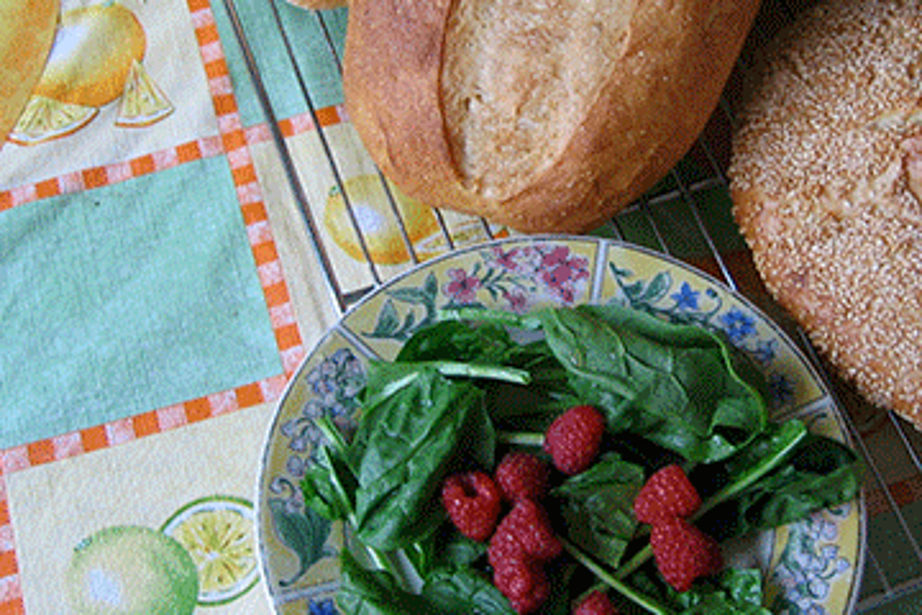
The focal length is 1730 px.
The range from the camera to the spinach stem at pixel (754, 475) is 59.7 centimeters.
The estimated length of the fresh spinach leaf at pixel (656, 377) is 9.0 centimeters.
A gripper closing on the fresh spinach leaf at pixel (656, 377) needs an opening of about 4.1 centimeters.
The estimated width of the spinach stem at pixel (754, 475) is 0.4 centimeters.
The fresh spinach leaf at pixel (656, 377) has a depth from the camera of 60.1 centimeters.
